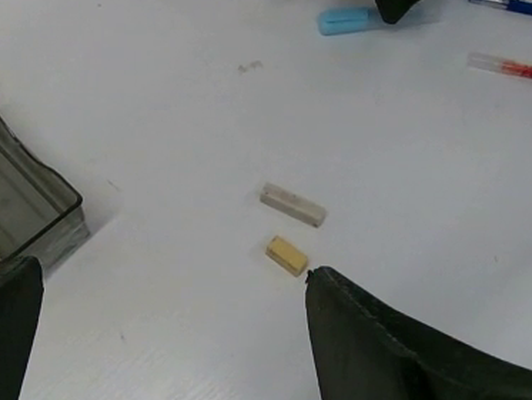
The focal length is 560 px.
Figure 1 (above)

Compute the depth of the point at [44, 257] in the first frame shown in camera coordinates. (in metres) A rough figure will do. 0.42
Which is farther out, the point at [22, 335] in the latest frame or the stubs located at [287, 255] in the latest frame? stubs located at [287, 255] in the latest frame
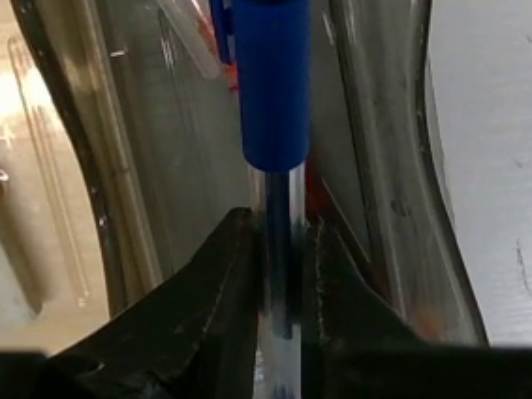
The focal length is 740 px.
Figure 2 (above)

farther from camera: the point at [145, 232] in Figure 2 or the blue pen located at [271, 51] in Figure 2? point at [145, 232] in Figure 2
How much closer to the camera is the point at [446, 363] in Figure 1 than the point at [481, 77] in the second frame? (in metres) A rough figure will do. 0.12
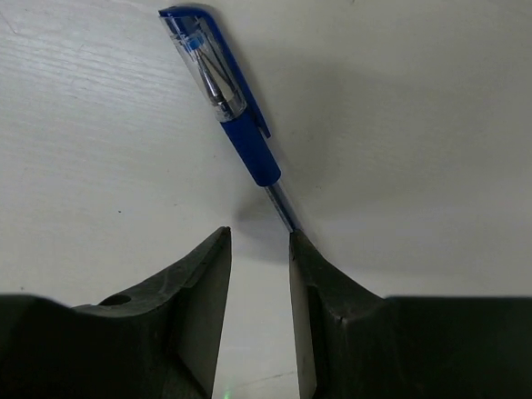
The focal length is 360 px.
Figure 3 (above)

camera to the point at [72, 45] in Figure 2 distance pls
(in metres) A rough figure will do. 0.17
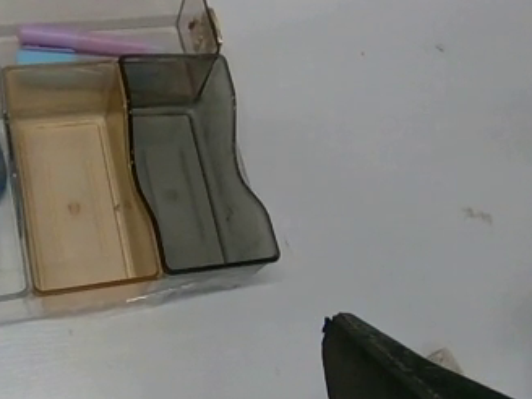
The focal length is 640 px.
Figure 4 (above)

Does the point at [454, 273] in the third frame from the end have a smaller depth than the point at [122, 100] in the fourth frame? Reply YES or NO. YES
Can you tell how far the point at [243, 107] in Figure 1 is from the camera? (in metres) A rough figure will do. 0.53
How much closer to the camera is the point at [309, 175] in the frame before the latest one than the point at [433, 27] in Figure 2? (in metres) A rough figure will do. 0.07
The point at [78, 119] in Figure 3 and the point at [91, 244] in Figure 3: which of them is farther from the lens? point at [91, 244] in Figure 3
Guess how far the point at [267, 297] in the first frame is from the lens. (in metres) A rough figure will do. 0.45
